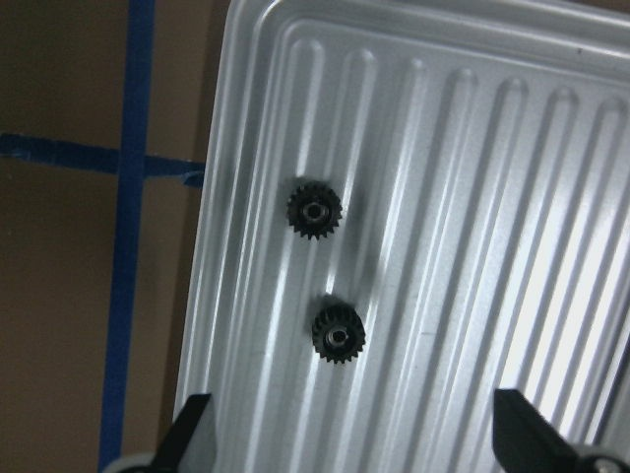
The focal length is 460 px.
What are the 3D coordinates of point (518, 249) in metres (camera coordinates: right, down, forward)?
(0.083, 0.005, 0.189)

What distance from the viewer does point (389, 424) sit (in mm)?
205

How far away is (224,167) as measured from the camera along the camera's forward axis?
0.591ft

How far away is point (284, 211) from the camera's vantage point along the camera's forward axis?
0.18m

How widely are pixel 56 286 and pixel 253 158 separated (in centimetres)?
9.9

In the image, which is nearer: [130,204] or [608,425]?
[130,204]

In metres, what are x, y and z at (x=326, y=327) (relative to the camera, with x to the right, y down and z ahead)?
(0.004, 0.036, 0.183)

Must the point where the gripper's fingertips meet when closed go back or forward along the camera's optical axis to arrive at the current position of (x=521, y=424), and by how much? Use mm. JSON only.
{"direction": "back", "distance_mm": 36}

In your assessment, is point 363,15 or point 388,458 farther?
point 388,458

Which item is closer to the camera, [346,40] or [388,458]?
[346,40]

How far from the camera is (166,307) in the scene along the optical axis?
0.19m

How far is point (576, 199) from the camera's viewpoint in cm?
18.5

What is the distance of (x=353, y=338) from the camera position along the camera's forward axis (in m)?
0.18

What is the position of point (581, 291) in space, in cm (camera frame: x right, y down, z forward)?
(11.2, 2.3, 19.3)

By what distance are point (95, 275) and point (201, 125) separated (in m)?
0.08

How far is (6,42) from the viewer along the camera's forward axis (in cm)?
17.3

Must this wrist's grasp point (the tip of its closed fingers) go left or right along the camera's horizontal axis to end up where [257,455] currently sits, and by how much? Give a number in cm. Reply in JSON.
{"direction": "left", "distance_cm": 3.9}

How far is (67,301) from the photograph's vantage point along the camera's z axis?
19.3cm

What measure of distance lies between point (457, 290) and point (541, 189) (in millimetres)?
53

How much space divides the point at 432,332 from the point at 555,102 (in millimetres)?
104

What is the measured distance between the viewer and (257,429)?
0.20 metres

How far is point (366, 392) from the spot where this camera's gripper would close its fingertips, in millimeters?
44

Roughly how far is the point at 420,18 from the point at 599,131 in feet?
0.28

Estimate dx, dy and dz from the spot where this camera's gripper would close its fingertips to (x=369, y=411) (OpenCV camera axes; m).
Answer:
(0.012, 0.020, 0.043)

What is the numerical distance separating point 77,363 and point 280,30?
0.533ft
